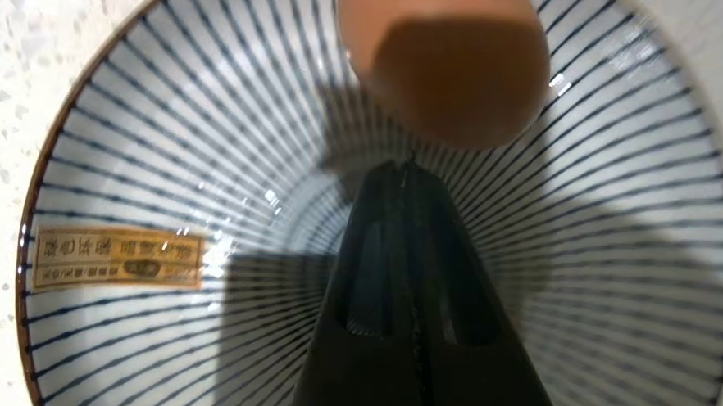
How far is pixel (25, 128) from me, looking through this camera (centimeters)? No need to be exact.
14 cm
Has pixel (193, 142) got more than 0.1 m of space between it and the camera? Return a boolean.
True
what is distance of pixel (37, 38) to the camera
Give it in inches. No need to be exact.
6 in
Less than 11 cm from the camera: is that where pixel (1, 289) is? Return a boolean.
False
